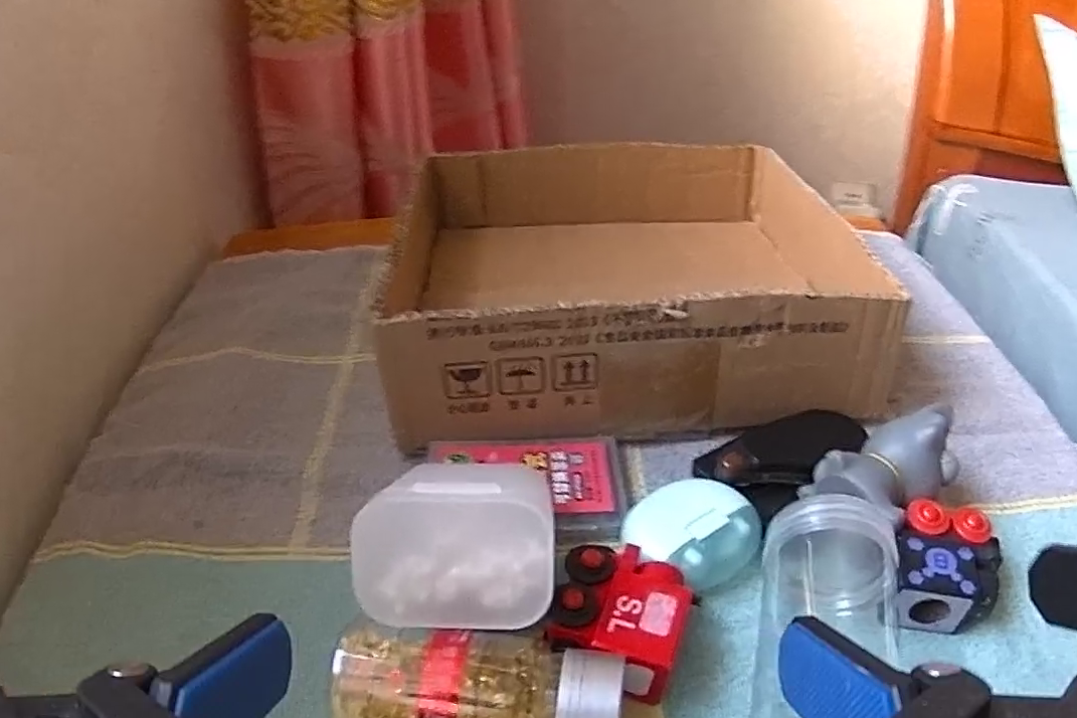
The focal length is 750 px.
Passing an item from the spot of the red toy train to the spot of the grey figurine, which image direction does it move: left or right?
right
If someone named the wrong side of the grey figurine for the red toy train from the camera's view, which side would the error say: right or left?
right
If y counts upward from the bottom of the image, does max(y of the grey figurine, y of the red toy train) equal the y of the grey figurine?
yes
